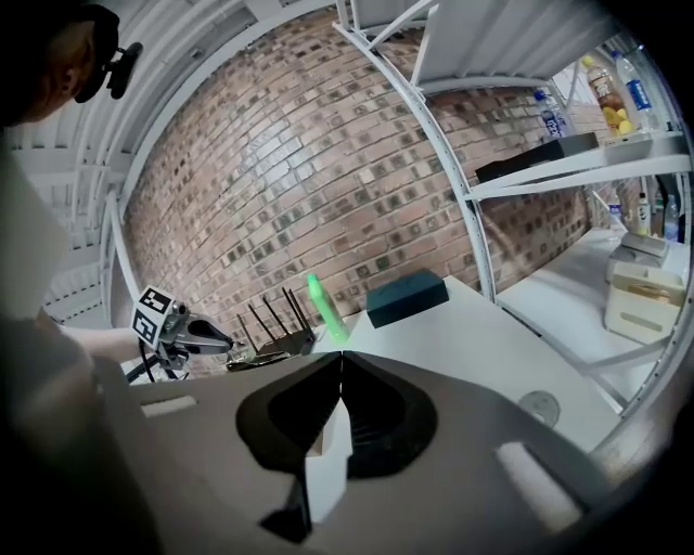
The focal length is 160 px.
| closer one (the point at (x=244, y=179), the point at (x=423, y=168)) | the point at (x=423, y=168) |
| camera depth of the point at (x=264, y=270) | 66.0 cm |
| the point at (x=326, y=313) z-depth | 47.4 cm |
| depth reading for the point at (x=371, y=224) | 55.4 cm |
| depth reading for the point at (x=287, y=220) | 59.1 cm |
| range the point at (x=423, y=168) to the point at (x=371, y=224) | 27.1 cm |
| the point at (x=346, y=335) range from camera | 50.0 cm |
